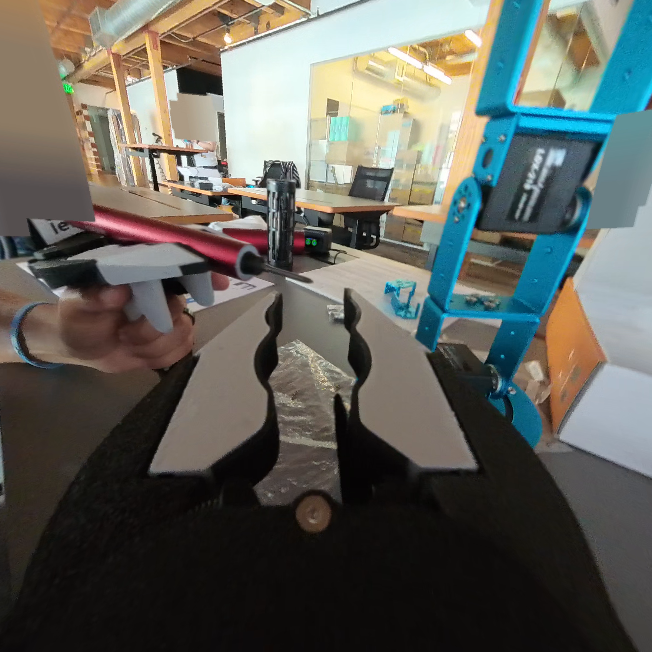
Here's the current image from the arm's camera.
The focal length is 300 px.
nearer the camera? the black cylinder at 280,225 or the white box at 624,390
the white box
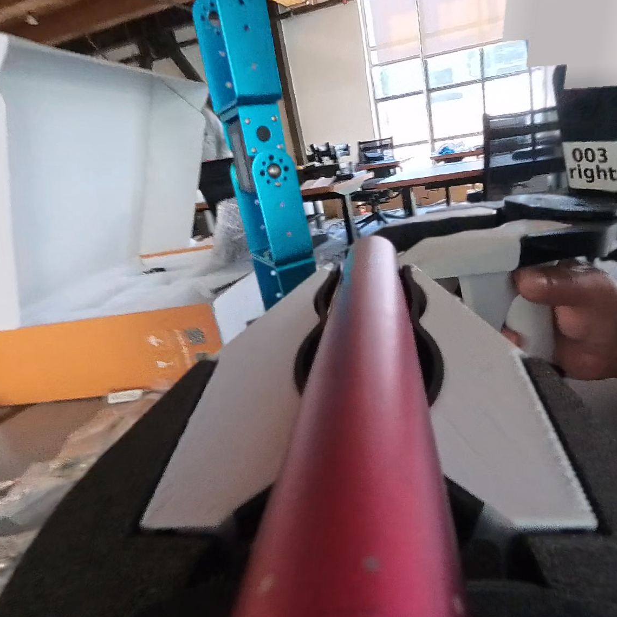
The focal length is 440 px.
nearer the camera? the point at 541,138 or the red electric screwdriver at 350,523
the red electric screwdriver at 350,523
